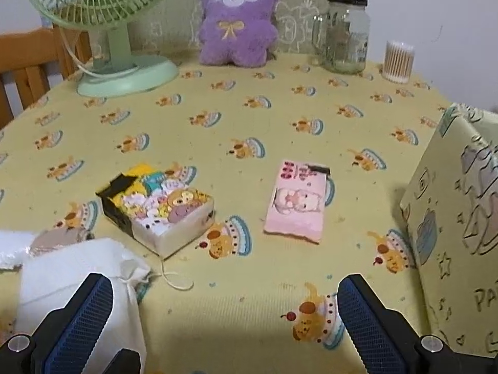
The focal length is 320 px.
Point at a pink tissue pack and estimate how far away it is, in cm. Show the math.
Pixel: (296, 204)
Opposite edges: (273, 195), (325, 206)
Apparent size = sqrt((325 - 273)**2 + (206 - 195)**2) = 53 px
Actual size ~ 3.9 cm
Distance = focal length * actual size / apparent size = 320 * 3.9 / 53 = 23.5 cm
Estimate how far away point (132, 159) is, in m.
0.294
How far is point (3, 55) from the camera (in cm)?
60.1
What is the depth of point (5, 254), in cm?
18.1
